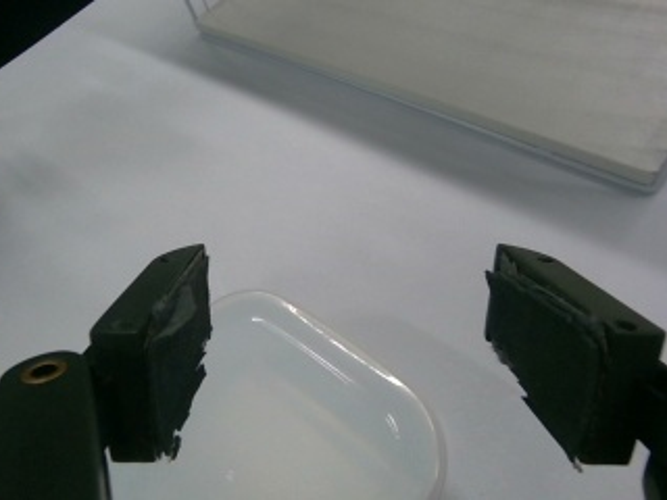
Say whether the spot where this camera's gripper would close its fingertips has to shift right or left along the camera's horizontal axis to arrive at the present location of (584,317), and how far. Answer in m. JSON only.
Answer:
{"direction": "right", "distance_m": 0.037}

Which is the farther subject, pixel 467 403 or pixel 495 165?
pixel 495 165

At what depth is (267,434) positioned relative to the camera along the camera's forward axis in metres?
0.222

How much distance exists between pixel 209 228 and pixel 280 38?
0.180 m

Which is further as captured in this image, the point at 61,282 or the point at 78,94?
the point at 78,94

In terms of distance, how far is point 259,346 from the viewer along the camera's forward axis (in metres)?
0.247

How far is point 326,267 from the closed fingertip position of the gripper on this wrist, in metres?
0.153

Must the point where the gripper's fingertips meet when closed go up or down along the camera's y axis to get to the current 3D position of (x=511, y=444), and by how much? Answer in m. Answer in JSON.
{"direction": "down", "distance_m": 0.076}

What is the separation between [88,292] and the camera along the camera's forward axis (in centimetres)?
29.1

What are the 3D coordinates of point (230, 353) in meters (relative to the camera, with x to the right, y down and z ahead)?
(-0.058, 0.057, 0.249)

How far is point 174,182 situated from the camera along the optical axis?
331mm

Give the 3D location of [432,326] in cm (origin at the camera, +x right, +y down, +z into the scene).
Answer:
(5.0, 3.9, 23.5)

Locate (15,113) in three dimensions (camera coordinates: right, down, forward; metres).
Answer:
(-0.311, -0.134, 0.422)

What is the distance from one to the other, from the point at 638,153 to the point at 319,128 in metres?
0.194

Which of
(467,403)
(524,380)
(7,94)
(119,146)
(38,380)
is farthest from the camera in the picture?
(7,94)

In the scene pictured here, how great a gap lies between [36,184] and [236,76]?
190 millimetres

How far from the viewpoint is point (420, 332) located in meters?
0.234

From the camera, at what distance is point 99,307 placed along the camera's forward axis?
284mm

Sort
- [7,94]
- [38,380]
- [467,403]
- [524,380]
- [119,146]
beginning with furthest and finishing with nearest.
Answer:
1. [7,94]
2. [119,146]
3. [467,403]
4. [524,380]
5. [38,380]

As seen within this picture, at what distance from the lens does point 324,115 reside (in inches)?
13.20

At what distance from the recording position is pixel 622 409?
0.072 m

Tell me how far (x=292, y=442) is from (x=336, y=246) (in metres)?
0.112

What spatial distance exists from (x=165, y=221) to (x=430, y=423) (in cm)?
21.6

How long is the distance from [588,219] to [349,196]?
0.134m

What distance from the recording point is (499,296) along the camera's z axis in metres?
0.097

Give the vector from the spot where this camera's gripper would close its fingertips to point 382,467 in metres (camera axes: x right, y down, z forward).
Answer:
(0.019, 0.090, 0.092)

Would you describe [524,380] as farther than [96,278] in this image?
No
